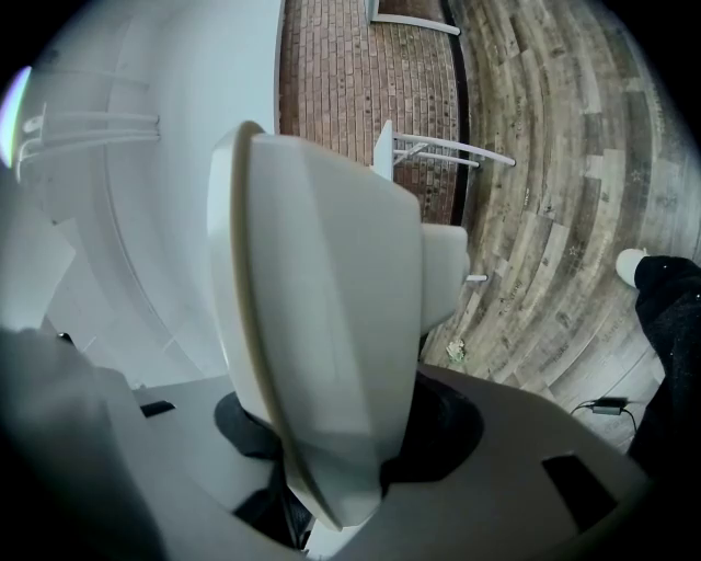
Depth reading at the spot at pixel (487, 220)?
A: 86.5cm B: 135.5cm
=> A
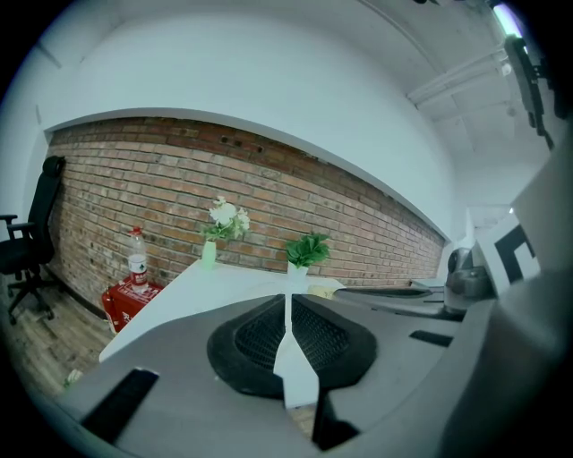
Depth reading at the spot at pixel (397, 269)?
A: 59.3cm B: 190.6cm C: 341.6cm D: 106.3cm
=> D
